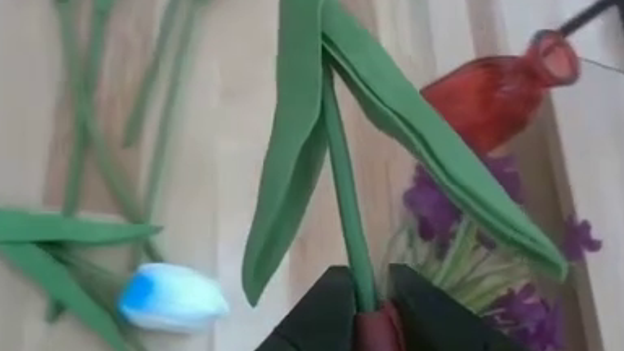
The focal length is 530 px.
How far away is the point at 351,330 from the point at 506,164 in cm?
30.7

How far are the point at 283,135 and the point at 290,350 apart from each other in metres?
0.062

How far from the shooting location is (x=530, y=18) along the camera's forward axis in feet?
1.648

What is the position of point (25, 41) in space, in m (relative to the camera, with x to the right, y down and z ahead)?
(-0.155, -0.073, 0.288)

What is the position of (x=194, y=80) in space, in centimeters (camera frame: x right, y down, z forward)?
(-7.2, -5.8, 32.5)

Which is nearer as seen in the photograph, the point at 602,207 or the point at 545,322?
the point at 545,322

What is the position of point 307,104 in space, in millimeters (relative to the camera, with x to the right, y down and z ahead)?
(-1, -16, 121)

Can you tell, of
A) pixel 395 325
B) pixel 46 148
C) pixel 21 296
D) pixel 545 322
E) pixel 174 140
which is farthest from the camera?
pixel 545 322

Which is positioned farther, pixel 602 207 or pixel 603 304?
pixel 602 207

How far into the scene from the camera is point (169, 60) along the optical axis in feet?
1.057

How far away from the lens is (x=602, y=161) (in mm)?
399

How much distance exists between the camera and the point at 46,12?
299 mm

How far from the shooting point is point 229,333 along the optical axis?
0.281 m

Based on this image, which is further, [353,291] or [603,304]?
[603,304]

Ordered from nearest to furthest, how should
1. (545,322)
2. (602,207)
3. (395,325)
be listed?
(395,325)
(545,322)
(602,207)

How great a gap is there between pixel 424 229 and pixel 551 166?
11.6cm

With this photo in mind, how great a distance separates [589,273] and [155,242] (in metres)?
0.282

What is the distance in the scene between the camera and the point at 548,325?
1.124 ft

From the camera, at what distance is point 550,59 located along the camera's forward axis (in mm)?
309

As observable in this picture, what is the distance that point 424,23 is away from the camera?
0.435 m

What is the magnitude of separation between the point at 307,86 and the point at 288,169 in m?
0.020

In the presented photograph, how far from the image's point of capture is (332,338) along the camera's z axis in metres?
0.072

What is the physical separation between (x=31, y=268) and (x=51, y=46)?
125 millimetres
